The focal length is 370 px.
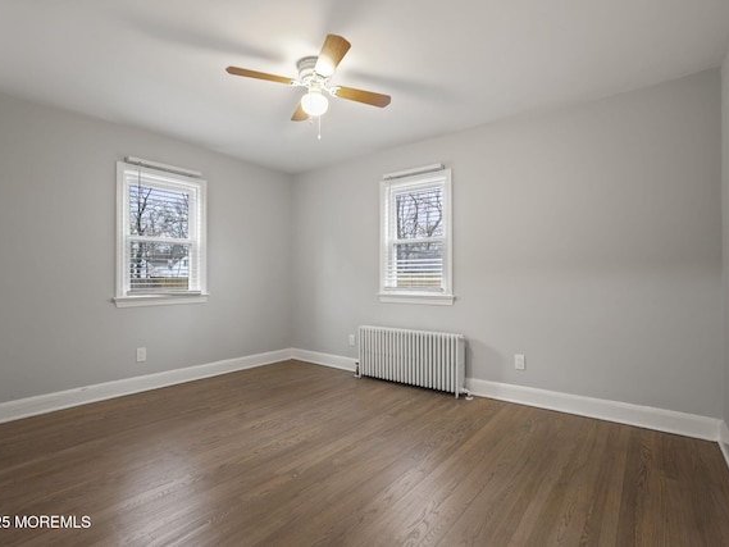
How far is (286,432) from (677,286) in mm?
3050

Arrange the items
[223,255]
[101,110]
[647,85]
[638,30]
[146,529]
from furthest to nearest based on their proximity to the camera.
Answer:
[223,255], [101,110], [647,85], [638,30], [146,529]

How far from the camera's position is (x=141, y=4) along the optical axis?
6.75 ft

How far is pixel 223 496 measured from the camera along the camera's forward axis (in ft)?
6.47

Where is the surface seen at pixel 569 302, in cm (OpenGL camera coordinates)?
(173, -25, -311)

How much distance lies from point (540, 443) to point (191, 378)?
11.6ft

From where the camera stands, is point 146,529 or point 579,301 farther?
point 579,301

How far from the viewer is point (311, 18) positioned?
7.00 ft

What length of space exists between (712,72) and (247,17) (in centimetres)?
312

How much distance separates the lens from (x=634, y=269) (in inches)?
111

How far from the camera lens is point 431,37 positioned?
230 cm

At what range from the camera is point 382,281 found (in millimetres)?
4371

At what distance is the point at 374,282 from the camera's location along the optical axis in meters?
4.46

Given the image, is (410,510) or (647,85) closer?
(410,510)

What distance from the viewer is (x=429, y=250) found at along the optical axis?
4027mm

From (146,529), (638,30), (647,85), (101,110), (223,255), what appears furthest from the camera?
(223,255)

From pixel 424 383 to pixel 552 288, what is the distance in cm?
152

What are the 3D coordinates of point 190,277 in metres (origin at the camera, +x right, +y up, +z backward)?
(-1.97, -0.04, -4.30)

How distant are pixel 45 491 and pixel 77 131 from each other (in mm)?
2928

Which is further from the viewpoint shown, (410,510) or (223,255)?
(223,255)

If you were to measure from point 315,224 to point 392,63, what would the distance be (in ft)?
8.99

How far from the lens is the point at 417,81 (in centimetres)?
281

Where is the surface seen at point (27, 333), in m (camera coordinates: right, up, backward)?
(-2.76, -0.49, -3.14)
